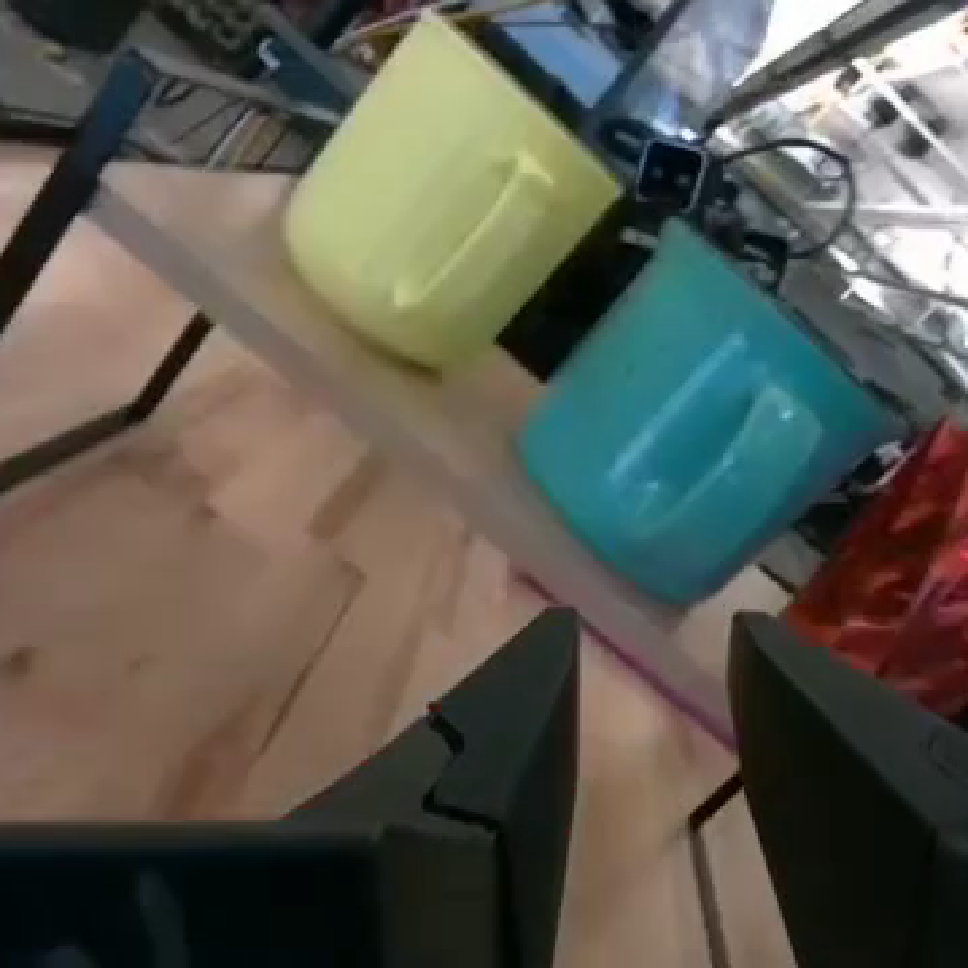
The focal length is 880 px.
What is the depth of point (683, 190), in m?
0.57
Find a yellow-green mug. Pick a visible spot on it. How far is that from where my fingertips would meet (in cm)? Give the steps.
Where the fingertips would meet: pixel (660, 645), depth ≈ 11.0 cm
Yellow-green mug: pixel (427, 200), depth ≈ 27.5 cm
Ahead = object depth − fingertip depth = 27.5 − 11.0 = 16.5 cm
Right of the fingertips ≈ -5.8 cm
Down from the fingertips ≈ -11.1 cm
Total distance = √(ahead² + right² + down²) = √(16.5² + (-5.8)² + (-11.1)²) = 20.7 cm
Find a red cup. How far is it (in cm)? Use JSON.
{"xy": [963, 551], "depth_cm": 30.5}
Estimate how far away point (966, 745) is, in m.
0.07
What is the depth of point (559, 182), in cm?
26.9
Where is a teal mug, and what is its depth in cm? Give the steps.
Pixel: (683, 443)
Edge pixels: (576, 538), (795, 319)
Apparent span = √((795 − 576)² + (538 − 319)²) = 310 px
Real span ≈ 10.5 cm
Distance = focal length × real span / apparent span = 880 × 10.5 / 310 = 29.8 cm
